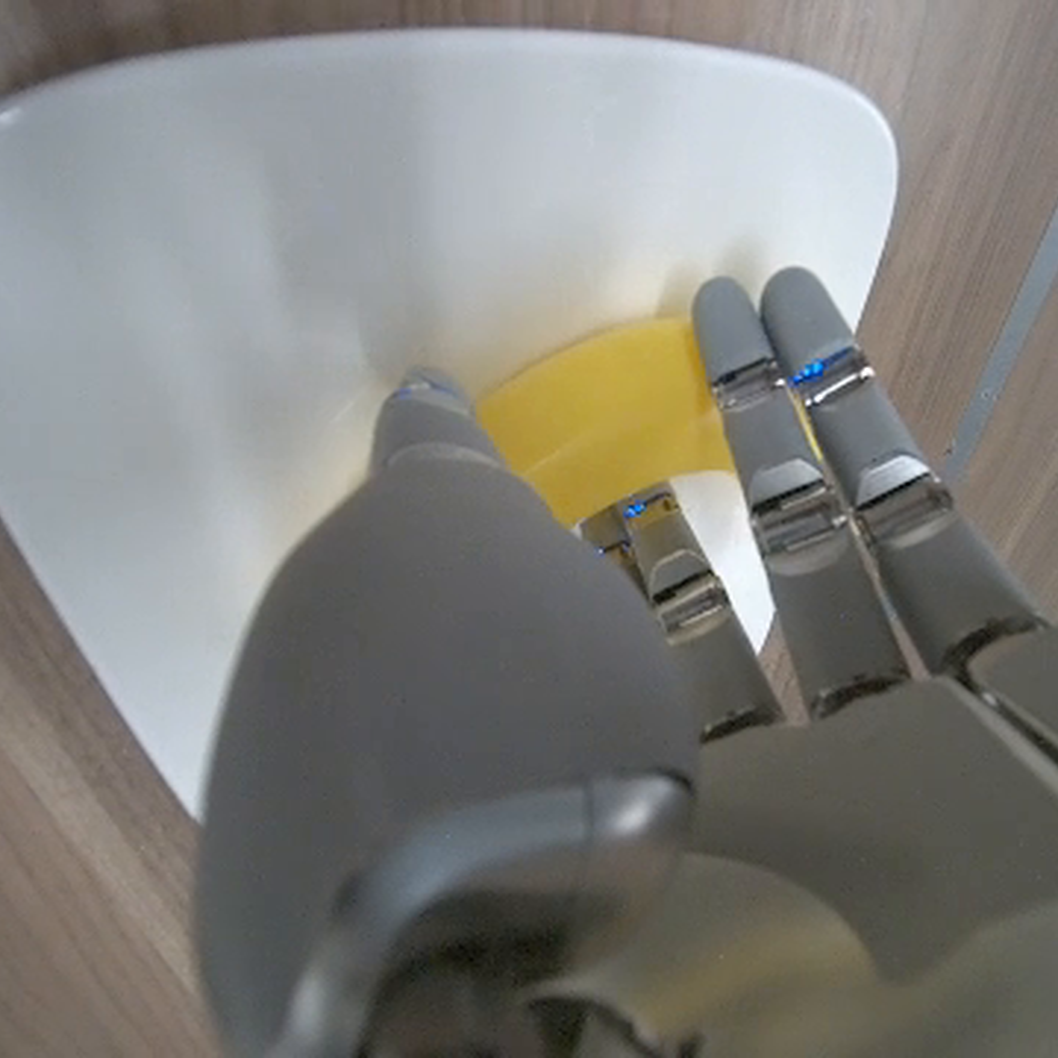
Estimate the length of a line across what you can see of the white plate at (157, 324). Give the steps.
Physical size ≈ 16.1 cm
Edge pixels: (4, 518), (733, 54)
Size in the image = sqrt((733 - 4)^2 + (518 - 54)^2) = 864 px
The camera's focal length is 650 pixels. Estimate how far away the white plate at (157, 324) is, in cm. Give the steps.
Distance = focal length * physical size / size in the image = 650 * 16.1 / 864 = 12.1 cm
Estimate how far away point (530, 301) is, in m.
0.148
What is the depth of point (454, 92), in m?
0.114
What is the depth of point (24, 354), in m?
0.105
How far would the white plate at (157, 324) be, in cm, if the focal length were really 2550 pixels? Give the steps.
Distance = focal length * physical size / size in the image = 2550 * 16.1 / 864 = 47.5 cm
